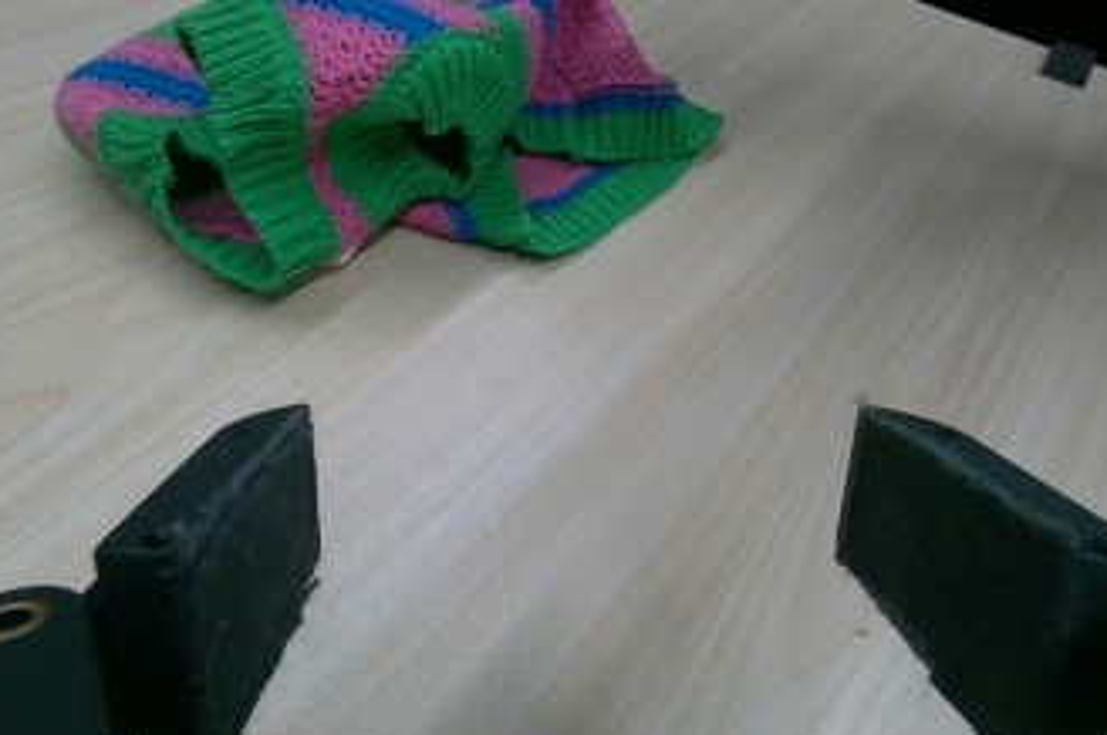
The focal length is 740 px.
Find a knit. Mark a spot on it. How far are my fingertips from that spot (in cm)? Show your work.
Where the fingertips would meet: at (578, 453), depth ≈ 11.4 cm
Knit: at (295, 123), depth ≈ 17.8 cm
Forward = object depth − fingertip depth = 17.8 − 11.4 = 6.4 cm
Right of the fingertips ≈ -6.3 cm
Down from the fingertips ≈ -7.6 cm
Distance = √(forward² + right² + down²) = √(6.4² + (-6.3)² + (-7.6)²) = 11.8 cm
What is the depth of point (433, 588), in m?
0.153
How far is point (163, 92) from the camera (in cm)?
21.6
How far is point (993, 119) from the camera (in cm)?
31.5
